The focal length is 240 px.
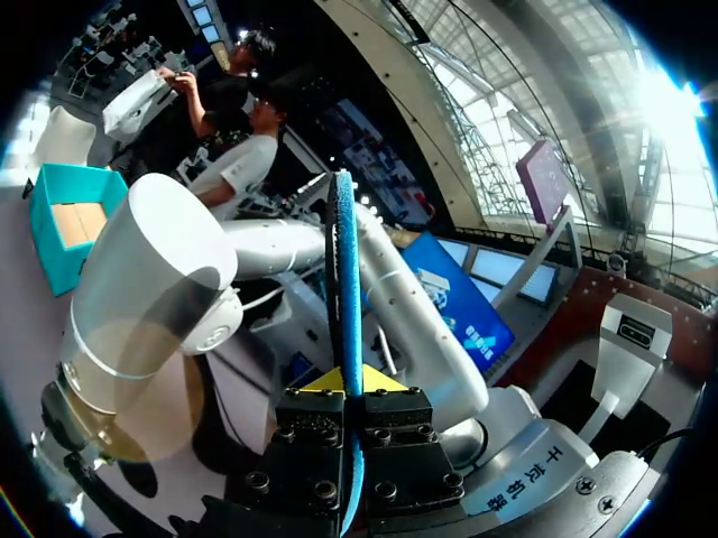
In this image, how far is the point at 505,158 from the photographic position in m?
3.65

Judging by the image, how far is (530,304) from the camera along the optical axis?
2199 mm

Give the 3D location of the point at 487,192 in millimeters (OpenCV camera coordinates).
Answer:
(2856, -1802, 4424)

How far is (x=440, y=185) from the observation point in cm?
492.5

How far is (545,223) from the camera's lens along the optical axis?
1.58 m

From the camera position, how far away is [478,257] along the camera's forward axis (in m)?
3.31

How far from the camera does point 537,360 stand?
167.6cm

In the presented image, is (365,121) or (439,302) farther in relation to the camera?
(365,121)

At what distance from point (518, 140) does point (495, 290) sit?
2970 mm

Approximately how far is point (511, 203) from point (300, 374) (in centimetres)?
483.0

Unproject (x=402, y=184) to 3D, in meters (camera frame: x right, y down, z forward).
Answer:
(1.058, -2.115, 5.232)

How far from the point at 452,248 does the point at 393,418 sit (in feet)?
13.86

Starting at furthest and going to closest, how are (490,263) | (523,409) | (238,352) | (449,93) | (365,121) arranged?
(365,121) → (449,93) → (490,263) → (238,352) → (523,409)

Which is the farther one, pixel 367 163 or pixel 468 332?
pixel 367 163

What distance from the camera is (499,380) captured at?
6.007 ft

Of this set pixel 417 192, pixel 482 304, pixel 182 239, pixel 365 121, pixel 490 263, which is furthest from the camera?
pixel 417 192

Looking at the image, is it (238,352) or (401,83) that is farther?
(401,83)

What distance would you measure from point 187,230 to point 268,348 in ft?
3.26

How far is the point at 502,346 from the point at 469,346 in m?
0.25

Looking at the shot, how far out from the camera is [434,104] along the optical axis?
3897mm

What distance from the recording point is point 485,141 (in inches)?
147.22

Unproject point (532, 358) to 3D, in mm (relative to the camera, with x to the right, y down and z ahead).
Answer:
(1702, 814, 1739)

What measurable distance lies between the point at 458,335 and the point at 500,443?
3.920 ft
